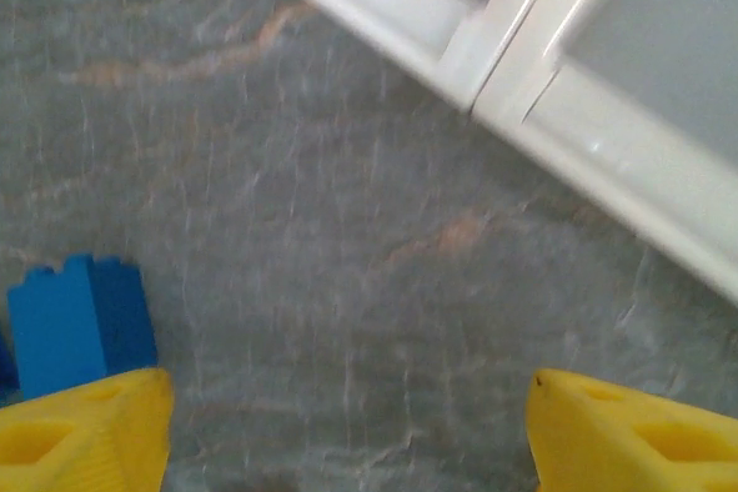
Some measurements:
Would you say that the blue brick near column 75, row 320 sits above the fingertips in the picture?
yes
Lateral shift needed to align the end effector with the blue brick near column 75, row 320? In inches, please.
4 left
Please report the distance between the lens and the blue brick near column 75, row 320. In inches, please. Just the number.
6
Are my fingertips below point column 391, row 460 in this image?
no
